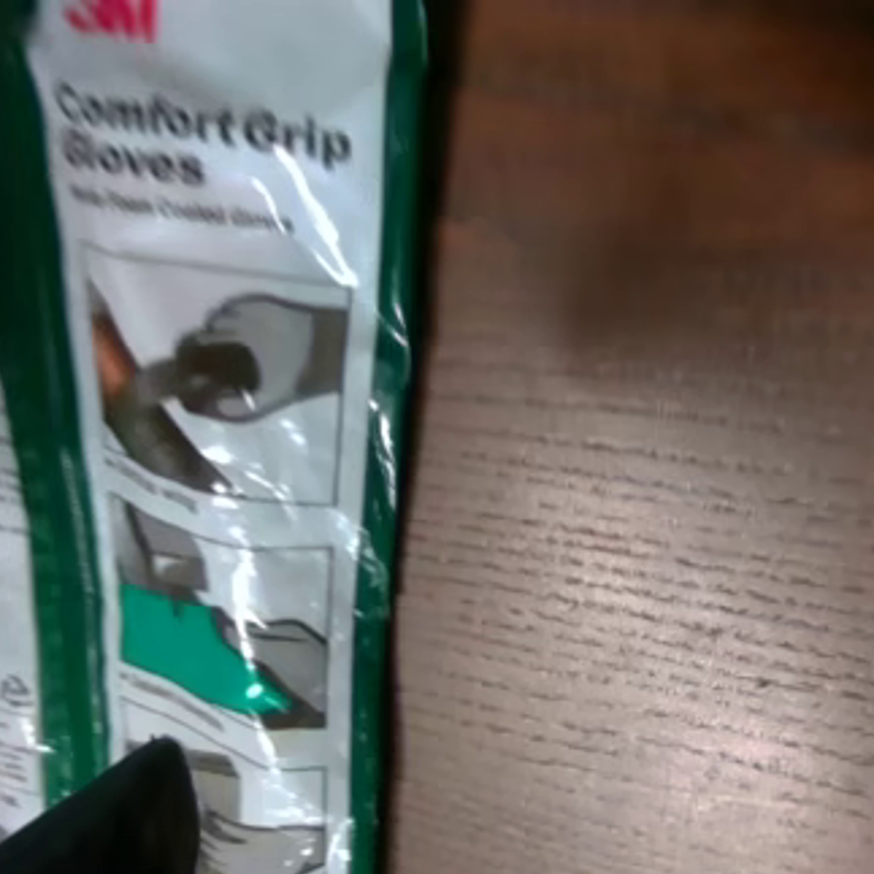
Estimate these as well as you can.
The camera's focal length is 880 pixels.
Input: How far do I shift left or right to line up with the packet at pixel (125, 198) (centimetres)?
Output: 6.3 cm left
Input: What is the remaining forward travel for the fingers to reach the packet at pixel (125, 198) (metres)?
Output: Around 0.074 m
